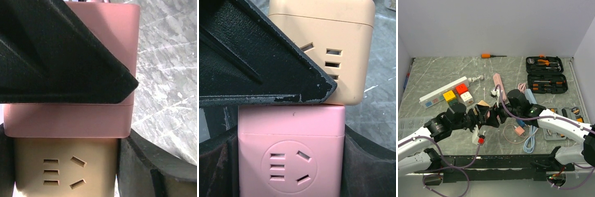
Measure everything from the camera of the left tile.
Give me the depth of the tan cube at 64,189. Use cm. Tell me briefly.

It's roughly 11.9 cm from the lens.

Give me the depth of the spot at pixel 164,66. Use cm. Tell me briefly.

It's roughly 31.3 cm from the lens.

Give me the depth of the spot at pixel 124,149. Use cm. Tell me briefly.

It's roughly 11.3 cm from the lens.

